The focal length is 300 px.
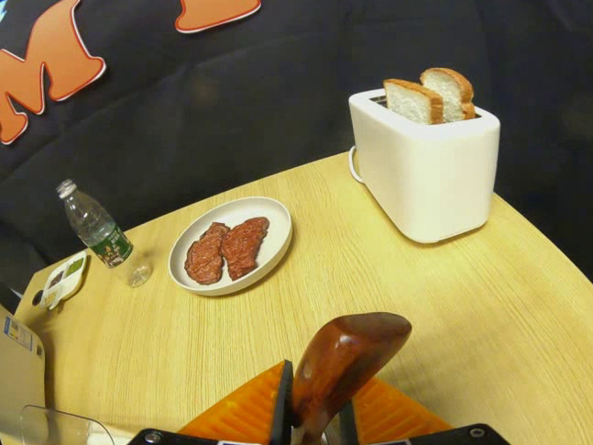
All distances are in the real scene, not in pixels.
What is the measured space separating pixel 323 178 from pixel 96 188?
0.509 m

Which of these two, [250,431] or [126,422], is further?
[126,422]

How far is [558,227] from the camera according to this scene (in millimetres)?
476

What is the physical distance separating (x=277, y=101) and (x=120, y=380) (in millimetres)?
582

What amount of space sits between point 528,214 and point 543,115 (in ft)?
0.932

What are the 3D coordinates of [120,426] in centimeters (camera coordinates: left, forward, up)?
(21.6, 21.9, -26.9)

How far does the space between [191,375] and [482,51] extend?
849mm

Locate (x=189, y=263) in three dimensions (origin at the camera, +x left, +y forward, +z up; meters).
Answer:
(0.157, 0.408, -0.067)

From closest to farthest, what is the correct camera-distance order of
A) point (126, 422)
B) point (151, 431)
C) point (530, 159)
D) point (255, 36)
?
point (151, 431) < point (126, 422) < point (255, 36) < point (530, 159)

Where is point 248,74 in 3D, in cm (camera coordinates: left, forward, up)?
(9.1, 48.0, 31.1)

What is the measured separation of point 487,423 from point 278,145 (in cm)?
59.9

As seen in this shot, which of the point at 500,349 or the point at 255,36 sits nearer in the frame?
the point at 500,349

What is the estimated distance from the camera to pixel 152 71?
433 millimetres

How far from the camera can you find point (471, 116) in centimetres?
24.9

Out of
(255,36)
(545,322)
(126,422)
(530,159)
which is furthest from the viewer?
(530,159)

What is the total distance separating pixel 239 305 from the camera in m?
0.337

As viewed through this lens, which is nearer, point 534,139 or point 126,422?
point 126,422

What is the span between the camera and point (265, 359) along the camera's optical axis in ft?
0.879

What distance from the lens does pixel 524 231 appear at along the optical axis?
0.292 meters

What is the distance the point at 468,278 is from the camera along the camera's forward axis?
0.272 m

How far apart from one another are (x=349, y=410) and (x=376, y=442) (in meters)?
0.023

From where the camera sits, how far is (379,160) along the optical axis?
33.8 cm

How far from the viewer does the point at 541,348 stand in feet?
0.579
